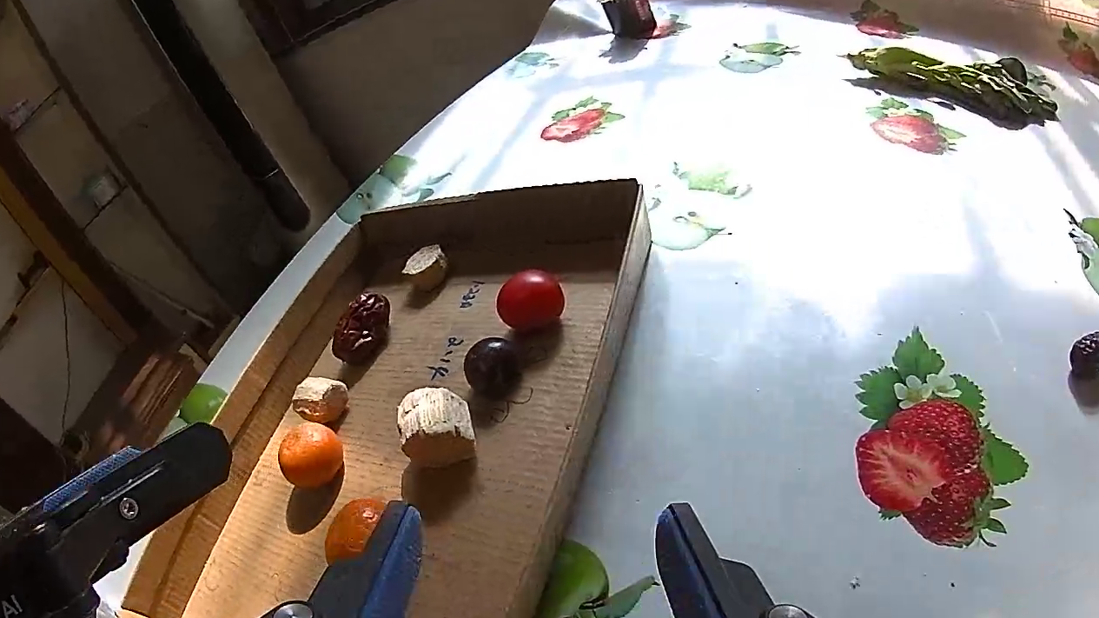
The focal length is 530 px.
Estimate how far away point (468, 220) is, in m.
0.309
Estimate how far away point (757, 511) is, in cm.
16.9
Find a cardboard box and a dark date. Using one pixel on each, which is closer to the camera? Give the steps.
Cardboard box: pixel (247, 552), depth ≈ 23.2 cm
Dark date: pixel (362, 328), depth ≈ 28.4 cm
Compare the depths: 23.2 < 28.4
Answer: cardboard box
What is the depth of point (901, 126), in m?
0.271
